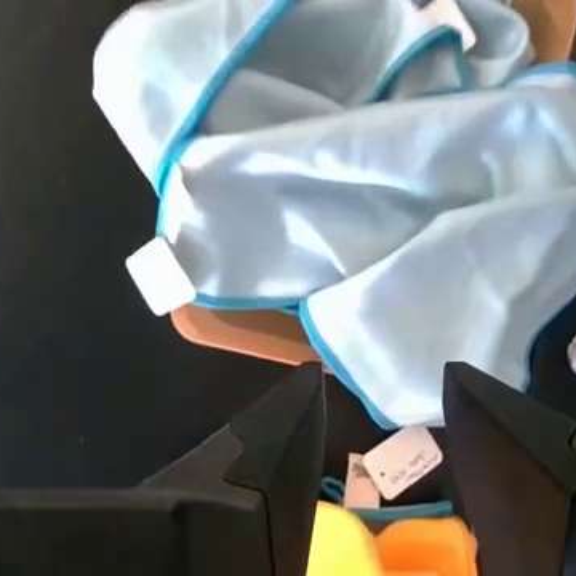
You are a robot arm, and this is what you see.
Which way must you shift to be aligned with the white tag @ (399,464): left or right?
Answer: right
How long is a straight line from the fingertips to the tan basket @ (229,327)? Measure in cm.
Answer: approx. 19.9 cm
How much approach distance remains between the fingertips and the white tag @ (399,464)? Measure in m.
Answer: approx. 0.192 m
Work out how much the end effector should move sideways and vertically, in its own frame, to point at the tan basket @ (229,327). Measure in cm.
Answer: 7.3 cm to the left, then 6.4 cm down
